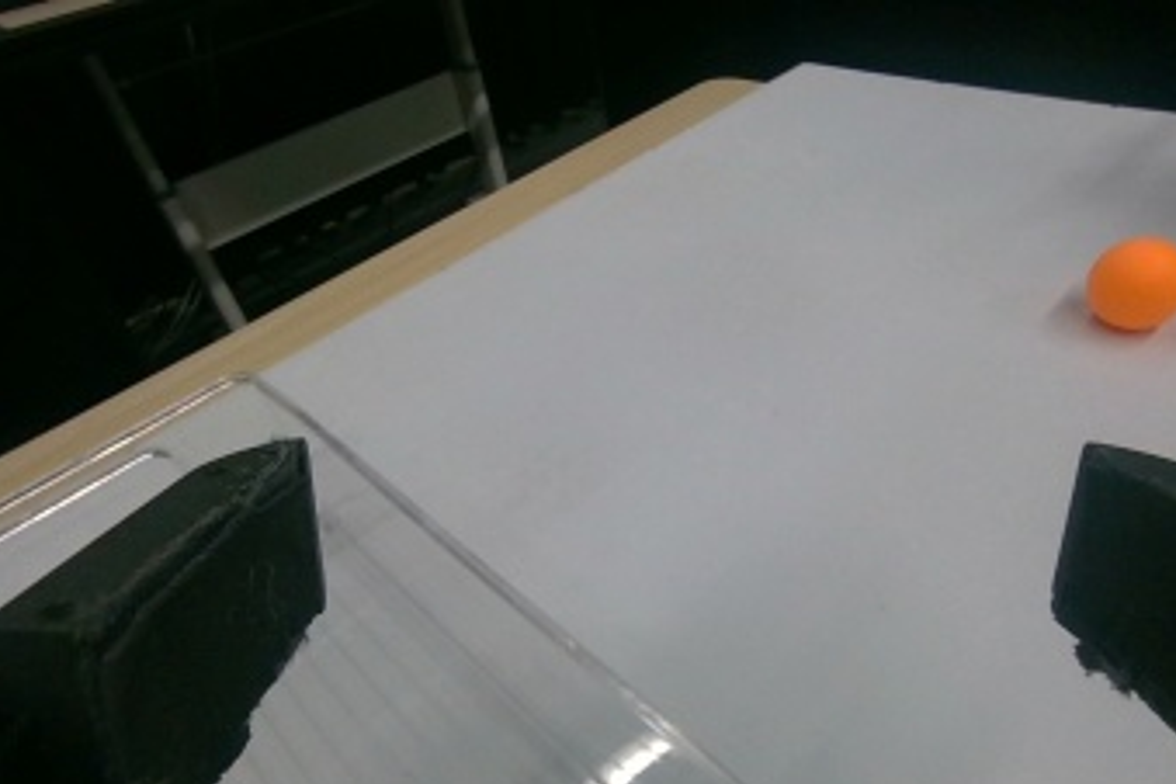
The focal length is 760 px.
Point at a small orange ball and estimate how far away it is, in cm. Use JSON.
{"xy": [1143, 279], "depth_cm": 32.2}
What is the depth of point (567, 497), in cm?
31.8
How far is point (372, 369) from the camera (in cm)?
40.8
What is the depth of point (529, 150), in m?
2.349
